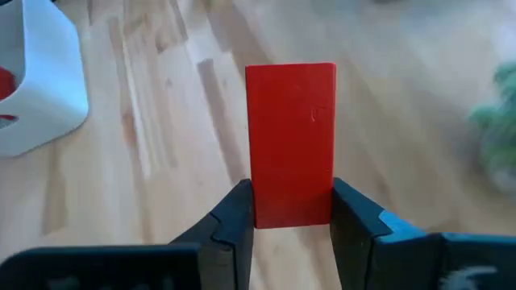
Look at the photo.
Query: Do you know how wide the red bar block at 291,89 is? Measure in meters. Round it.
Result: 0.03
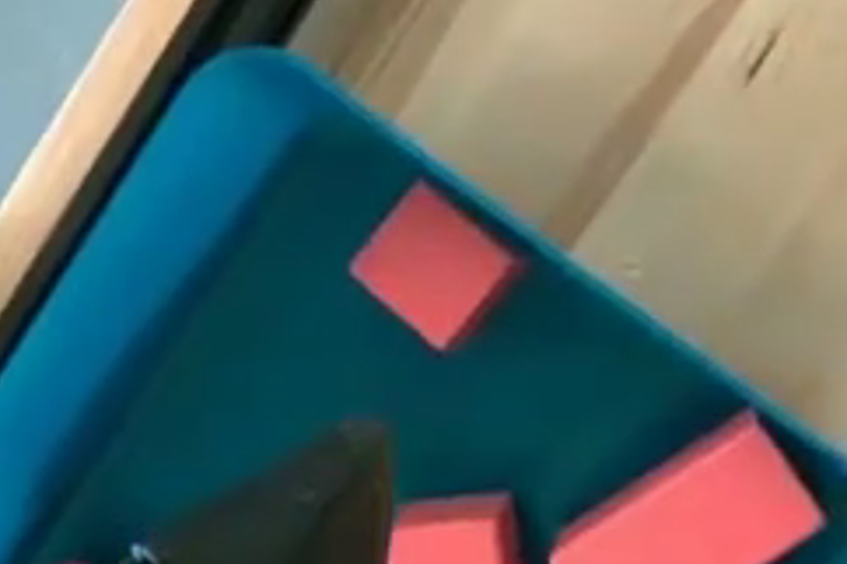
Query: Do you know how wide the orange-red cube at 435,264 is? Measure in meters. Round it.
Result: 0.03
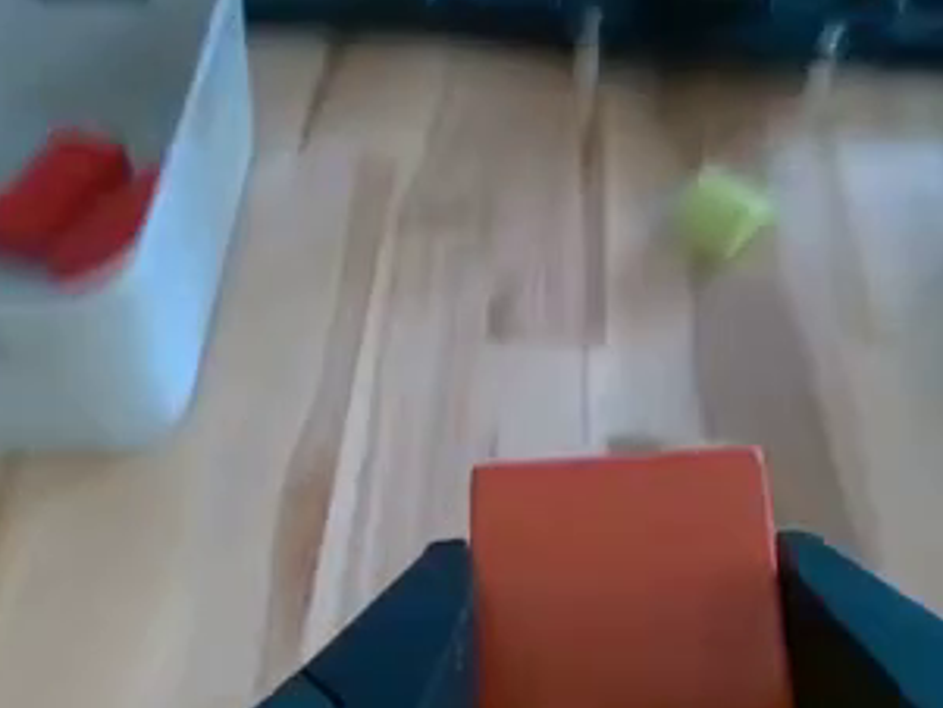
Query: Do you know how wide the yellow-green block at 725,214 is? Measure in meters. Round it.
Result: 0.03
